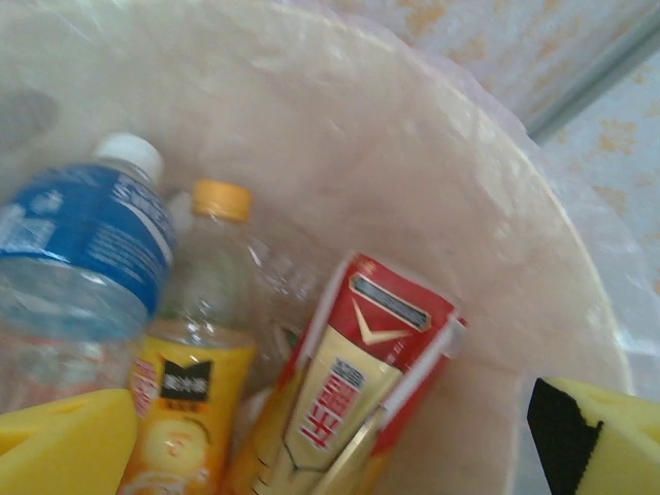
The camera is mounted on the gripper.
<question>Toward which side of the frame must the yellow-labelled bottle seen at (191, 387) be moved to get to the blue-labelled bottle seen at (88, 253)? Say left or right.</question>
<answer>left</answer>
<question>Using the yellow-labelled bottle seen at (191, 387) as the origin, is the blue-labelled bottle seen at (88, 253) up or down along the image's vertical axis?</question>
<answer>up</answer>
